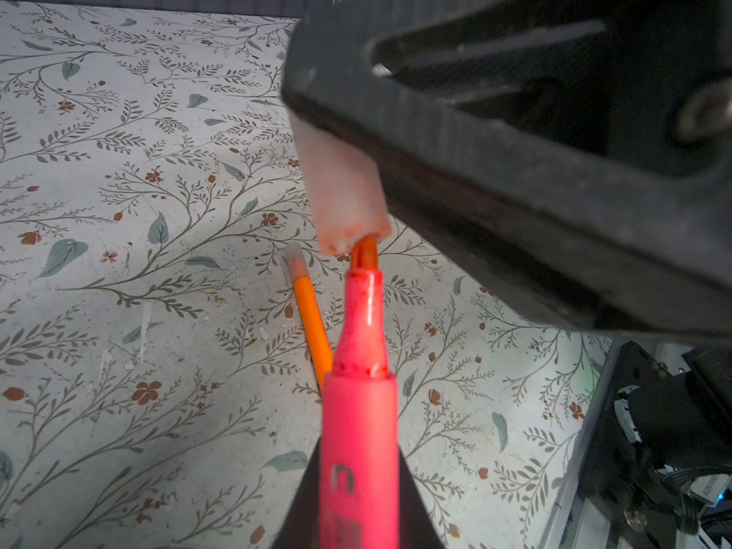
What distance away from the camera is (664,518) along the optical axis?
0.25 meters

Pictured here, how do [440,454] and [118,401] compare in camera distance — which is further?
[440,454]

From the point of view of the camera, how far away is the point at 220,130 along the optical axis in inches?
13.17

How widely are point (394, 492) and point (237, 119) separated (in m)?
0.39

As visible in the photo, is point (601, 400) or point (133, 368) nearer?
point (133, 368)

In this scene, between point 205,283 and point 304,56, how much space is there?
0.22 metres

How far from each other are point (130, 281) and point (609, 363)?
45.6 centimetres

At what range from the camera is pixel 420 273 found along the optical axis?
0.32 m

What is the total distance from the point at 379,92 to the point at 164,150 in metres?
0.32

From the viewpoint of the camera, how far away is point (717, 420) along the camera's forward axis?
0.24 m

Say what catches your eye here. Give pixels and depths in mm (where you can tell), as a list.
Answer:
- pink-red pen (359, 428)
- orange pen (309, 309): 236 mm
- pen cap (343, 191): 61 mm

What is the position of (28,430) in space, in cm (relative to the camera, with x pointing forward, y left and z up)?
(15.5, 17.7, -7.6)

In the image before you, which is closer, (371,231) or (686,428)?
(371,231)

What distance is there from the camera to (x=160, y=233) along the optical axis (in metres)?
0.24

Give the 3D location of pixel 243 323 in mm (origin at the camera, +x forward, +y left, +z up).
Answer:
(225, 91, -34)

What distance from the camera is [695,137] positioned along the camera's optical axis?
0.04 m

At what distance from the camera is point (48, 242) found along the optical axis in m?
0.21

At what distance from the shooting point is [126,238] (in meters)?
0.23
